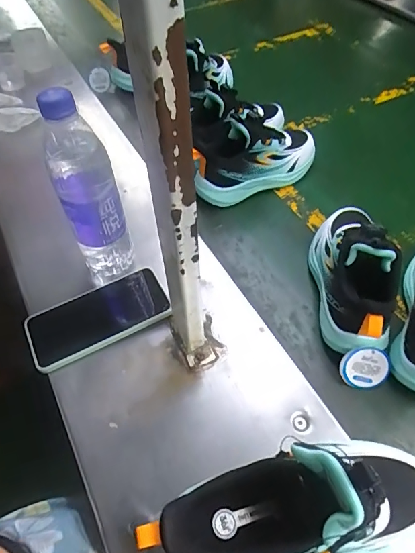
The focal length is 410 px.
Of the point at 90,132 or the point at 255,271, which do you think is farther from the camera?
the point at 255,271

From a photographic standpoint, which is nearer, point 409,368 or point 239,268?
point 409,368

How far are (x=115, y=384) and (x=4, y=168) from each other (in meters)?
0.46

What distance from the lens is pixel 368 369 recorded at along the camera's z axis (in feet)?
1.43

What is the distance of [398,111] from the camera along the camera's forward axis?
0.77 metres

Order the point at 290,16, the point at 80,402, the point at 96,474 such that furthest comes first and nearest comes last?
the point at 290,16 > the point at 80,402 > the point at 96,474

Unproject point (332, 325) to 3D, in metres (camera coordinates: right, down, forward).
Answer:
(0.138, 0.055, 0.453)

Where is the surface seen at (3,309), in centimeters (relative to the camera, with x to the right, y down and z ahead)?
(-38.8, 6.2, 77.7)

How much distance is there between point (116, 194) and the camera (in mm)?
447

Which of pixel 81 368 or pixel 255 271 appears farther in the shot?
pixel 255 271

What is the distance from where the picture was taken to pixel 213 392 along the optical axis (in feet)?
1.40

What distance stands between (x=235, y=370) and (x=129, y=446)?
0.13m

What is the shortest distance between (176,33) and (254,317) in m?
0.33

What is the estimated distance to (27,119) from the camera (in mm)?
716

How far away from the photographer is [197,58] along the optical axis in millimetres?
711

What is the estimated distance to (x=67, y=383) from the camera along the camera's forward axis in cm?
43.6

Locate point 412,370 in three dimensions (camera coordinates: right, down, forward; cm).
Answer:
(20.8, 9.6, 41.4)

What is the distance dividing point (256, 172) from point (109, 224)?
0.25 meters

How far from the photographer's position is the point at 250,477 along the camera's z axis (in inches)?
12.14

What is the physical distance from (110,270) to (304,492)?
0.32m

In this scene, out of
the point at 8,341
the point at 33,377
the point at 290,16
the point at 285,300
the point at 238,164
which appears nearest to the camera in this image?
the point at 285,300

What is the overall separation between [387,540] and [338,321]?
0.656 ft

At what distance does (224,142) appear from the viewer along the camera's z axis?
1.984ft
